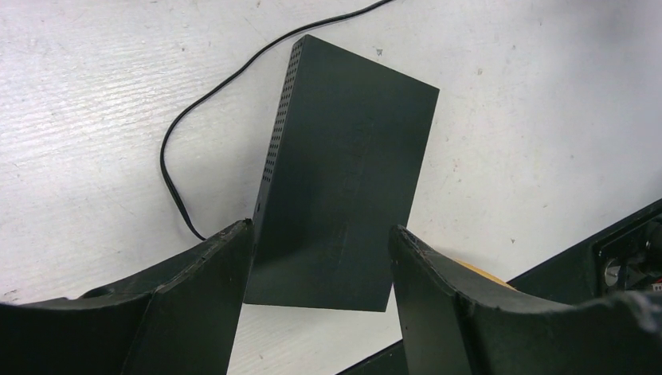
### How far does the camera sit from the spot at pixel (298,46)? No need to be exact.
203mm

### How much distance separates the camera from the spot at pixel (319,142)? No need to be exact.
205mm

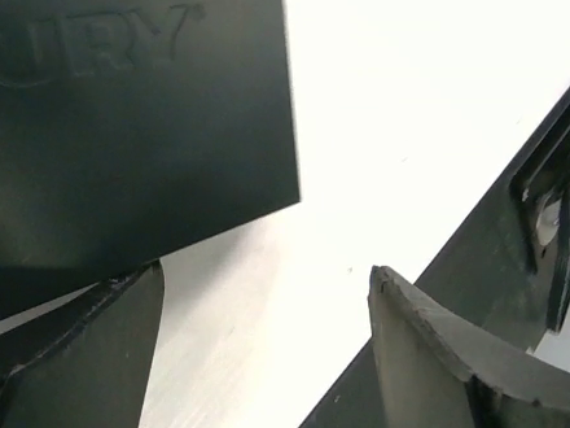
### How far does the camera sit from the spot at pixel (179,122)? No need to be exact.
129mm

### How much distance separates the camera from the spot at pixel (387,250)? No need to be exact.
235mm

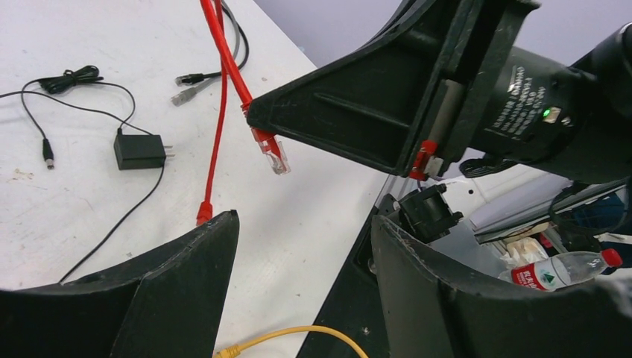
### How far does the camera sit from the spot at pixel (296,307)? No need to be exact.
422mm

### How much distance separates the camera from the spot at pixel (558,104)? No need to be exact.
152mm

